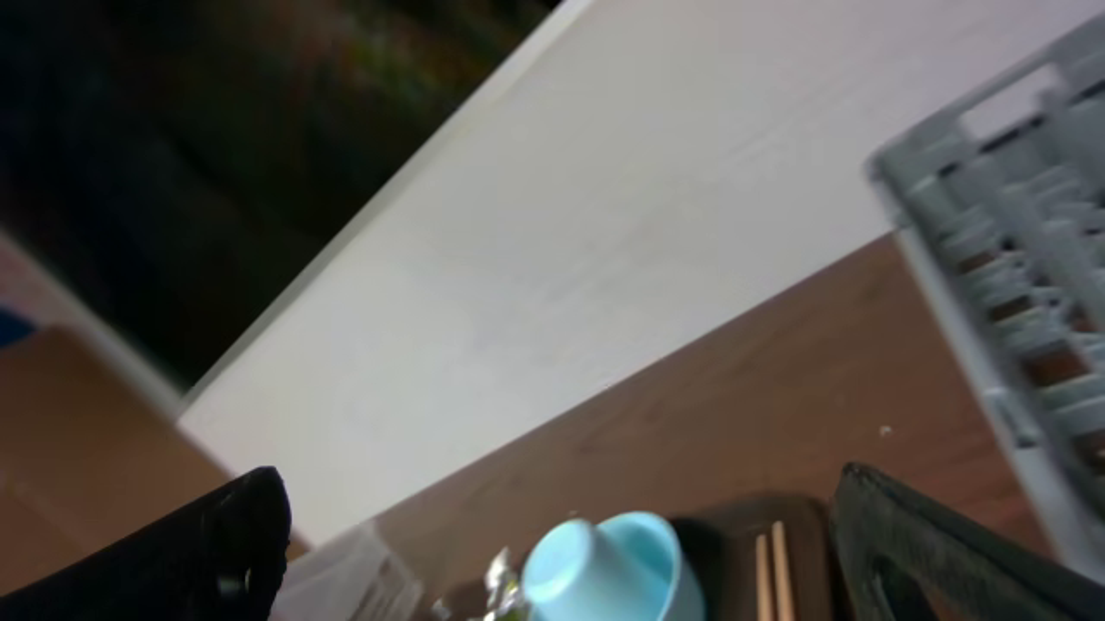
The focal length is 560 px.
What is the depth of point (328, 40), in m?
0.67
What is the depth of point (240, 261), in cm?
86.4
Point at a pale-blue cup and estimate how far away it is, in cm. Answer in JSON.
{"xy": [608, 571], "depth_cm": 32.1}
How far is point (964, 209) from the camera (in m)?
0.45
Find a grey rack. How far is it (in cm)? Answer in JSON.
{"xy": [1010, 275], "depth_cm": 36.4}
